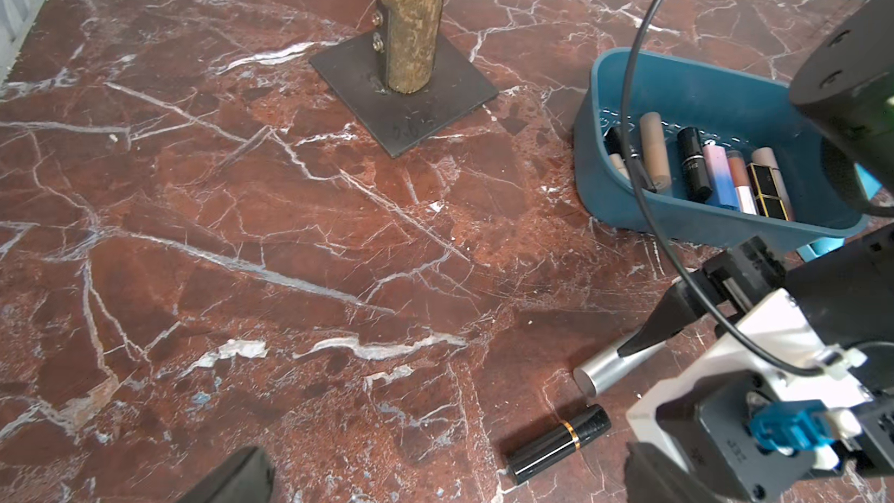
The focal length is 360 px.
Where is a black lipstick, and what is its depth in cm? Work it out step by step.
Position in the image: (557, 444)
Opposite edges: (507, 474), (606, 413)
Apparent size = √((606 − 507)² + (474 − 413)²) = 116 px
True size ≈ 8.1 cm
Distance = focal length × true size ÷ apparent size = 360 × 8.1 ÷ 116 = 25.1 cm
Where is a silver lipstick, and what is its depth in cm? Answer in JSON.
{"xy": [610, 364], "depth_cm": 26.9}
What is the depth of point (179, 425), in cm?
23.5
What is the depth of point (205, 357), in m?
0.25
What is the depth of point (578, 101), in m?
0.41
